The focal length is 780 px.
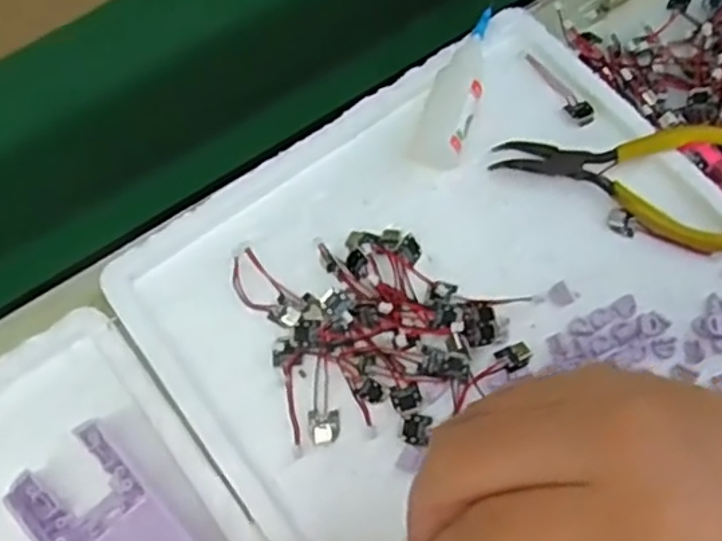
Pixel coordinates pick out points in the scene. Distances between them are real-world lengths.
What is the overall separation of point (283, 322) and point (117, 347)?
0.233 feet

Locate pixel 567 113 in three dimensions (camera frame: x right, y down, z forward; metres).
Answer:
(0.103, -0.079, 0.384)

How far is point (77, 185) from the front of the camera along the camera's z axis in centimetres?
41.1

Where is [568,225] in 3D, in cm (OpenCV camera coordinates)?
(9.7, -2.1, 36.0)

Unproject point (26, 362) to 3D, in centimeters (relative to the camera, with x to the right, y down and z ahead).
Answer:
(-14.3, 3.9, 33.7)

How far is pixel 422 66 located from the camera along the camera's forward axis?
390mm

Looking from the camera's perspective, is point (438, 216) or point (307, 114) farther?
point (307, 114)

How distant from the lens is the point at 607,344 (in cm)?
33.5

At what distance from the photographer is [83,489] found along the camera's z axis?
32.1cm

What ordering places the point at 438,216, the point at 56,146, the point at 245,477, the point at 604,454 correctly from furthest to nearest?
the point at 56,146 > the point at 438,216 > the point at 245,477 > the point at 604,454

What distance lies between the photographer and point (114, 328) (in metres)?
0.339

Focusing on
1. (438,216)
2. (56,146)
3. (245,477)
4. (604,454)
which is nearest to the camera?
(604,454)

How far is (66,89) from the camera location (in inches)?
15.83

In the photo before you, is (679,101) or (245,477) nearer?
(245,477)

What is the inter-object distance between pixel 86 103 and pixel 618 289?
0.282 metres

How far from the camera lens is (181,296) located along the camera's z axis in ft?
1.138

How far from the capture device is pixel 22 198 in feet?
1.326

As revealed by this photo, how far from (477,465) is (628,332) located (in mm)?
168

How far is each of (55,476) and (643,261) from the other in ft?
0.884

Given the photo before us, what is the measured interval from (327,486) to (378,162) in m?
0.152

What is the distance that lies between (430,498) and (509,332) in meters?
0.153

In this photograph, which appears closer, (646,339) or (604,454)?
(604,454)

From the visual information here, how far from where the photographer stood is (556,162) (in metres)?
0.366
